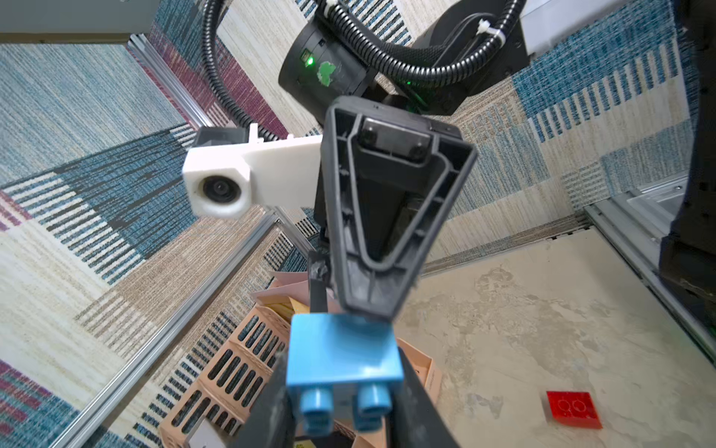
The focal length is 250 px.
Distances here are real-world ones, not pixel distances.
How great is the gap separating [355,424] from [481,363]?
0.501 metres

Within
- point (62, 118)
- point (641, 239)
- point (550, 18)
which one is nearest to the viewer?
point (550, 18)

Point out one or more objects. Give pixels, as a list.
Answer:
- light blue lego brick (344, 351)

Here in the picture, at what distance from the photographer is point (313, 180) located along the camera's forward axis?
0.487 feet

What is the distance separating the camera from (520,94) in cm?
49.5

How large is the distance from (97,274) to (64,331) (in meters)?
0.091

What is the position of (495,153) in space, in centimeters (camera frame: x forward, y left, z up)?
(56.2, -33.4, 13.5)

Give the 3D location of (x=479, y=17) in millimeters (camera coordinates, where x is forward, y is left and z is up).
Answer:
(162, -86, 121)

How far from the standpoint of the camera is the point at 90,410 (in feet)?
1.274

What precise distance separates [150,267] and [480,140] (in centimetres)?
75.0

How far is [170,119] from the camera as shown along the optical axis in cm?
65.8

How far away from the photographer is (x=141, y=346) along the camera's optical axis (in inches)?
17.77

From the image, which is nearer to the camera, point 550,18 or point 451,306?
point 550,18

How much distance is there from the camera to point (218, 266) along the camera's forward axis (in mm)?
634

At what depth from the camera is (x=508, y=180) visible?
0.583m

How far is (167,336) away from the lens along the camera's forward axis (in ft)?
1.580

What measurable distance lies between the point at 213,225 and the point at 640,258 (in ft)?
2.878

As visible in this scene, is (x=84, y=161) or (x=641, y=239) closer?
(x=641, y=239)
